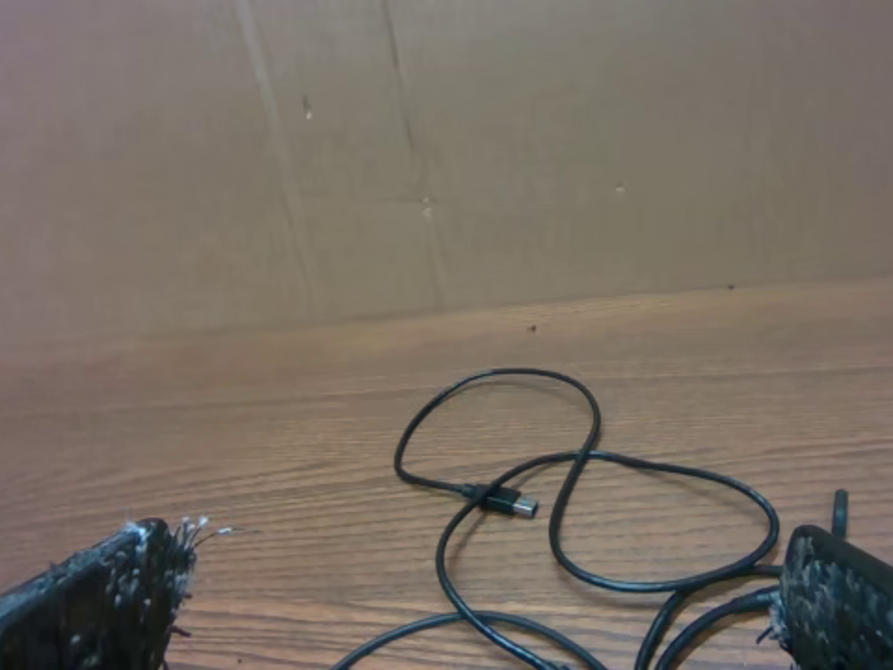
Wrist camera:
(1) Tell me how far into the scene the plug located at 510,503 sits, measured from the camera. (Unit: inches)
Solution: 14.2 inches
